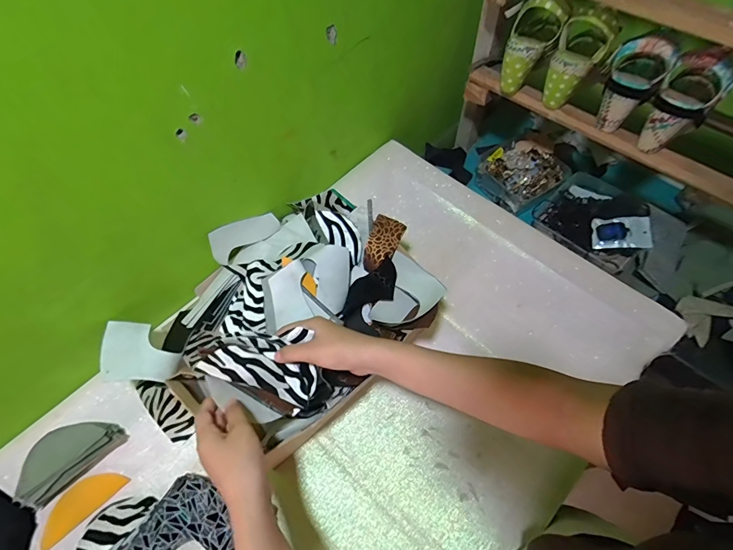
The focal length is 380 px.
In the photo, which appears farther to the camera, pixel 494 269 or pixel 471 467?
pixel 494 269

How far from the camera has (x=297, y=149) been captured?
0.613 metres

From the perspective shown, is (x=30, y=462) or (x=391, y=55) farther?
(x=391, y=55)

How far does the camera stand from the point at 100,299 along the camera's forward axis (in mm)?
520

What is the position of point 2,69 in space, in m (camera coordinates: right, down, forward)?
(-0.306, -0.173, 0.322)

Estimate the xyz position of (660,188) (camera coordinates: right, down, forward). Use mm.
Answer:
(668, -196, 868)

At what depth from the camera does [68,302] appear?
48.7 centimetres

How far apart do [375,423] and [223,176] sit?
1.352 ft

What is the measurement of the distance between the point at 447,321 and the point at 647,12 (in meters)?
0.502

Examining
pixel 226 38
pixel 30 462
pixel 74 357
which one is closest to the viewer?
pixel 226 38

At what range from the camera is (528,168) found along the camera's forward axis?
84.2cm

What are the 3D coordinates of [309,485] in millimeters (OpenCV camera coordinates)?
(-76, 279, 508)

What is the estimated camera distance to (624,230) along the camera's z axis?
28.94 inches

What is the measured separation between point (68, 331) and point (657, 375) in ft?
3.125

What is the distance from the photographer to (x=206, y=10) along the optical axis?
0.404 m

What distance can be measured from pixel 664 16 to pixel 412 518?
72.8cm

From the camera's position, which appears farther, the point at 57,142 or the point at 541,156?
the point at 541,156

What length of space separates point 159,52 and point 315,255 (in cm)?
28.2

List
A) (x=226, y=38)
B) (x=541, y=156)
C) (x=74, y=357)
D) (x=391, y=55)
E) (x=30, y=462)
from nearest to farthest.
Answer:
(x=226, y=38) → (x=30, y=462) → (x=74, y=357) → (x=391, y=55) → (x=541, y=156)

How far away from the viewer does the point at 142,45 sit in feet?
1.252

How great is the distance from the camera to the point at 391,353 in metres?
0.404

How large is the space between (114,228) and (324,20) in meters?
0.388

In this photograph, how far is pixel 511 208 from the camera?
844mm
